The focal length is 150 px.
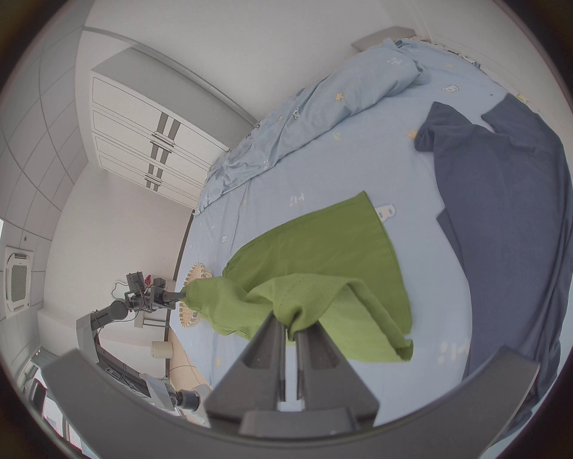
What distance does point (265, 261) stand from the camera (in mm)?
403

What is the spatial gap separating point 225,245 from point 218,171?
0.546 metres

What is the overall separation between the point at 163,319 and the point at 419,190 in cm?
404.5

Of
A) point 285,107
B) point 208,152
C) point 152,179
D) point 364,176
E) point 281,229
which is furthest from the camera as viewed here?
point 152,179

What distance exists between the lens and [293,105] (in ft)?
1.698

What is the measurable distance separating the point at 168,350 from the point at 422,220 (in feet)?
13.601

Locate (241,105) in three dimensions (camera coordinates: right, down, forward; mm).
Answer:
(-440, -1224, 1232)

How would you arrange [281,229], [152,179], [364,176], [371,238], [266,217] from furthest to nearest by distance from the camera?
[152,179] → [266,217] → [281,229] → [364,176] → [371,238]

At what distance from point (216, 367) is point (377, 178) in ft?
2.445

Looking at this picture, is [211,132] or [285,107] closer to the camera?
[285,107]

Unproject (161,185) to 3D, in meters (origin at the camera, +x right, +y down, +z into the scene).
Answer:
(-1.702, -0.606, 1.713)

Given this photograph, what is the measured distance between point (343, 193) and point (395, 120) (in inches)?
9.51

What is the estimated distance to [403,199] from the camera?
235 mm

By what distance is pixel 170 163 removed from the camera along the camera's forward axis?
4.364ft

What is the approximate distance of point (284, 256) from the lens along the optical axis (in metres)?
0.366

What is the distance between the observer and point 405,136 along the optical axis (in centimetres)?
25.6

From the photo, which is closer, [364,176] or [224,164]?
[364,176]

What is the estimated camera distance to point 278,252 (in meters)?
0.385

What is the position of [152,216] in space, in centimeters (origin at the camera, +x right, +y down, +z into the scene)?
(-218.4, -22.3, 202.9)

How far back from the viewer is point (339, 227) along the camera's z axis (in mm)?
300

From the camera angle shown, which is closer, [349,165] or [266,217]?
[349,165]

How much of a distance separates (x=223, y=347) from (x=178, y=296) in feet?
0.767

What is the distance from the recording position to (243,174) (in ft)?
2.349
